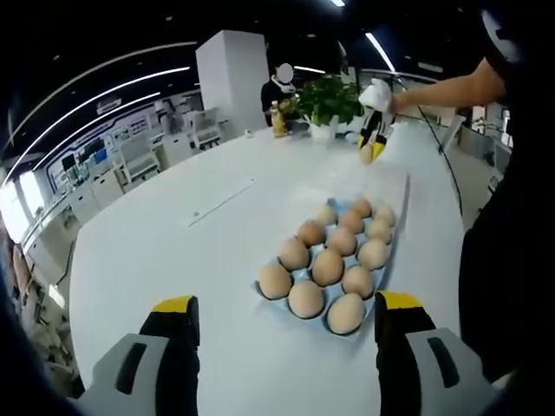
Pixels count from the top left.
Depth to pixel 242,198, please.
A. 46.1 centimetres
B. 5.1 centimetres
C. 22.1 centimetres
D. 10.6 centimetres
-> A. 46.1 centimetres
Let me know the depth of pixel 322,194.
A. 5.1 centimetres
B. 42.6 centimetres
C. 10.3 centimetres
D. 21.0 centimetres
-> B. 42.6 centimetres
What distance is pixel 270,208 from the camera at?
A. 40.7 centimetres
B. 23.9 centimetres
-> A. 40.7 centimetres
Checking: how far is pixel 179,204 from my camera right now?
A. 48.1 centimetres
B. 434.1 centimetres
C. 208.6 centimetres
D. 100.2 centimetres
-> A. 48.1 centimetres
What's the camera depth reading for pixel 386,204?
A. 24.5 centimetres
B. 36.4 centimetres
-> B. 36.4 centimetres
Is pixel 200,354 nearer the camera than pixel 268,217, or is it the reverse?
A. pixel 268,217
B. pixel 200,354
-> B. pixel 200,354
